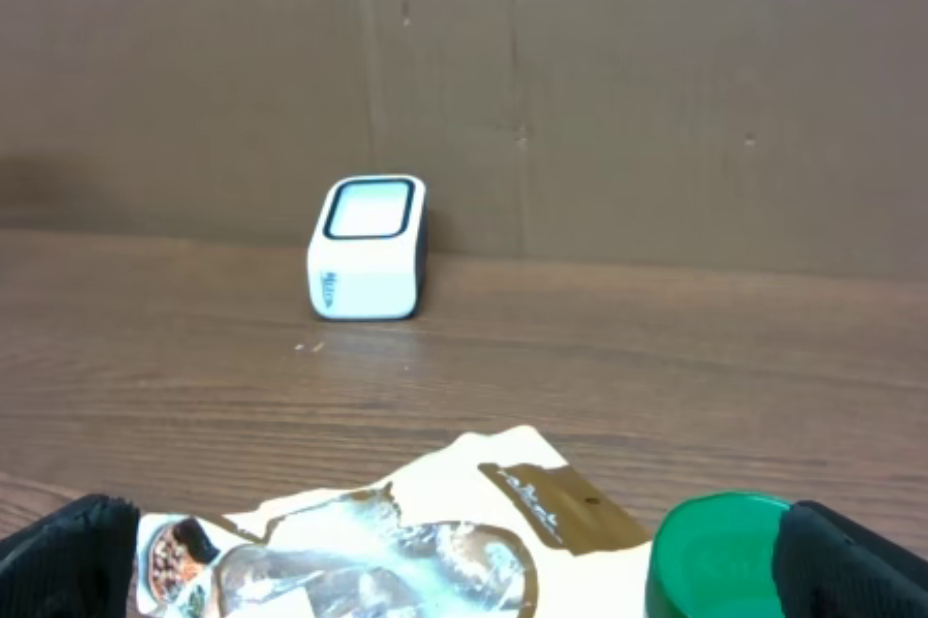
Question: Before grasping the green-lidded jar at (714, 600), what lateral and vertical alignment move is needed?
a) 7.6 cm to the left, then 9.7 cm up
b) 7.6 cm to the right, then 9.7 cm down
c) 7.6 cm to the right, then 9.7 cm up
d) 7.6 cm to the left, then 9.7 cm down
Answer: b

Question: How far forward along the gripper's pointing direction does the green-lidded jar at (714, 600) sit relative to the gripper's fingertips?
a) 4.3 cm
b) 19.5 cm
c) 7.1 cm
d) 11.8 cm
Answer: c

